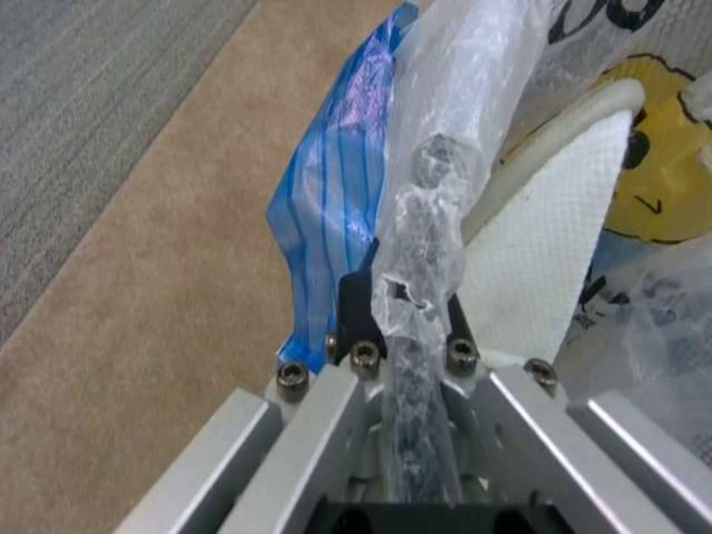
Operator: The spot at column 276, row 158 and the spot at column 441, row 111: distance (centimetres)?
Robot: 53 centimetres.
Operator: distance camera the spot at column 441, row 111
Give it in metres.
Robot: 0.10 metres.
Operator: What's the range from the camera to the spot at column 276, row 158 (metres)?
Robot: 0.59 metres.
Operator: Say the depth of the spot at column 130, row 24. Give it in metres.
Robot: 0.71 metres.
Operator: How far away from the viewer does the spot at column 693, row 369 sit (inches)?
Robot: 7 inches.
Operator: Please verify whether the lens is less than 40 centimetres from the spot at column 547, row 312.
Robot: Yes.
